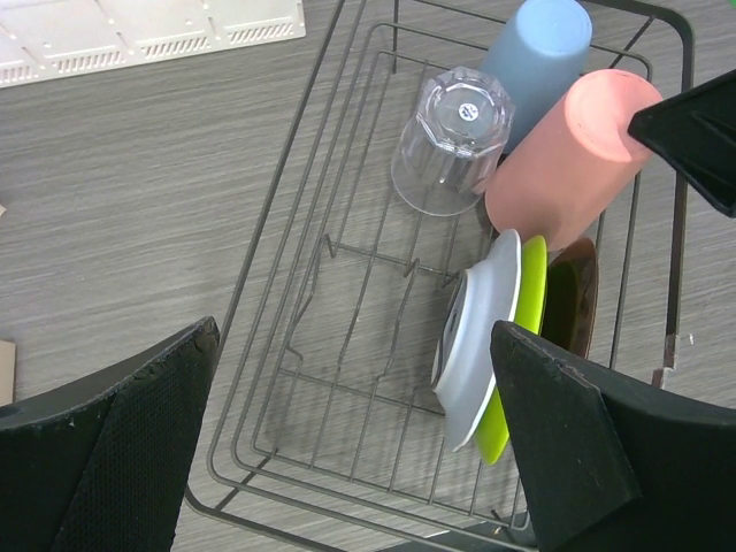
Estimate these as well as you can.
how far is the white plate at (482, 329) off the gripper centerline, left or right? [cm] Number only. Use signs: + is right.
6.6
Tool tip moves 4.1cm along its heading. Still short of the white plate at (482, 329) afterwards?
yes
